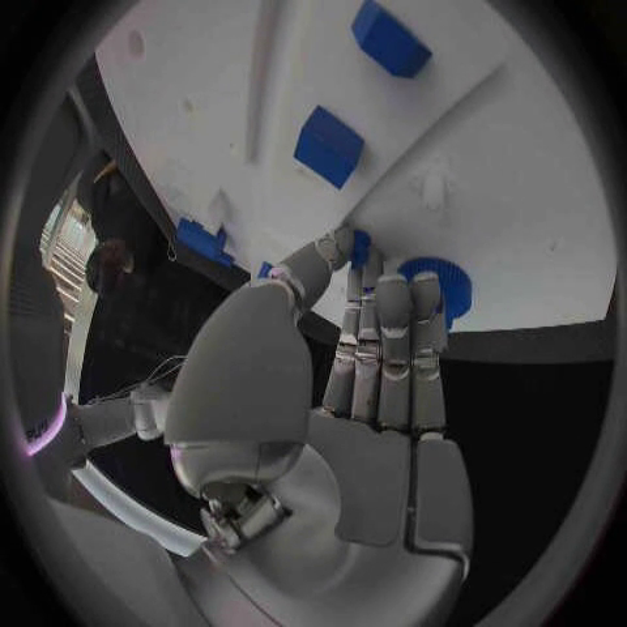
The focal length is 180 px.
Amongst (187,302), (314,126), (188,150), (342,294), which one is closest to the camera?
(314,126)

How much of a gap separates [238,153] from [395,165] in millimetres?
87

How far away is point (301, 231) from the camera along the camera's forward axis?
0.14 meters

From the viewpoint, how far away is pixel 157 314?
3.379 ft

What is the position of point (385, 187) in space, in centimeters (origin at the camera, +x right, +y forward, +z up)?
(3.6, 7.8, 5.3)

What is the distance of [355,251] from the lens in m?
0.11

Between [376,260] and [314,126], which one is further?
[376,260]

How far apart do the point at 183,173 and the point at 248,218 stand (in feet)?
0.23

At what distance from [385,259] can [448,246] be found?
0.05 metres

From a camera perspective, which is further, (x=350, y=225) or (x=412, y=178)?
(x=350, y=225)

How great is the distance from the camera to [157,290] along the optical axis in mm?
1003

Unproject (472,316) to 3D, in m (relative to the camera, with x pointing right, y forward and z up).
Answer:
(0.142, 0.122, -0.001)

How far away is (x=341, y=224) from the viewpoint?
119 millimetres

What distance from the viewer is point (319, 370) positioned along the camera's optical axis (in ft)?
3.96

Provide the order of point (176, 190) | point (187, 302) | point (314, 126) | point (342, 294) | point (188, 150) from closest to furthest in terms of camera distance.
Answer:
point (314, 126) → point (188, 150) → point (176, 190) → point (342, 294) → point (187, 302)

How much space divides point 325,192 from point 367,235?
4.0cm

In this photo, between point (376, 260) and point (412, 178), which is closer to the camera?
point (412, 178)

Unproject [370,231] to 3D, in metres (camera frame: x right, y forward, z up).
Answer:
(0.037, 0.111, 0.045)

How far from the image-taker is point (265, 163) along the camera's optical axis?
90 mm

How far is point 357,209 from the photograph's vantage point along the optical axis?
0.10m

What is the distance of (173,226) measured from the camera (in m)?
0.28

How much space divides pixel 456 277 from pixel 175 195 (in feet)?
0.84

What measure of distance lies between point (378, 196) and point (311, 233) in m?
0.06
